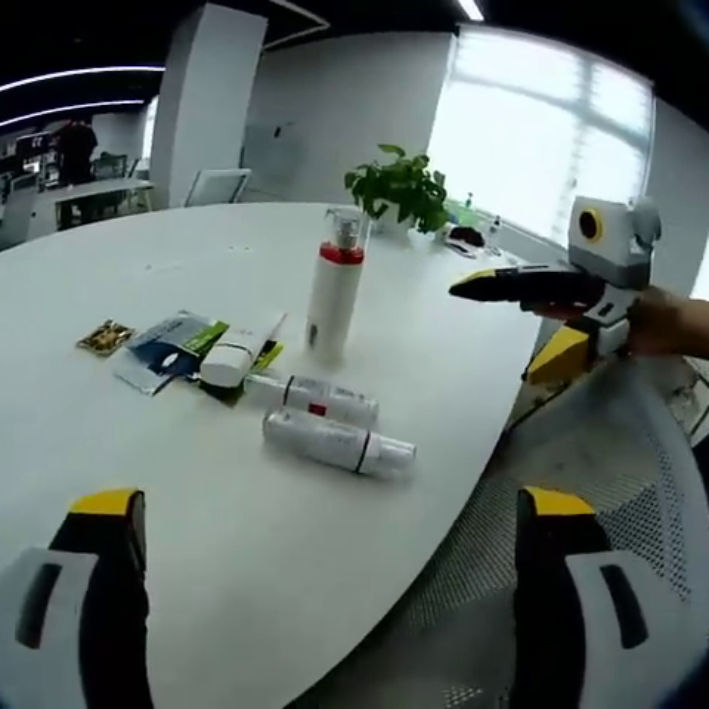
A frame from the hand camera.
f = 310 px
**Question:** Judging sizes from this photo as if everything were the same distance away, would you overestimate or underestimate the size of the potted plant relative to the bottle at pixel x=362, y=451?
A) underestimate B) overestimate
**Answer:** A

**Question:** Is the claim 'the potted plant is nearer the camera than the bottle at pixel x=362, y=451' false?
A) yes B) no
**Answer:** A

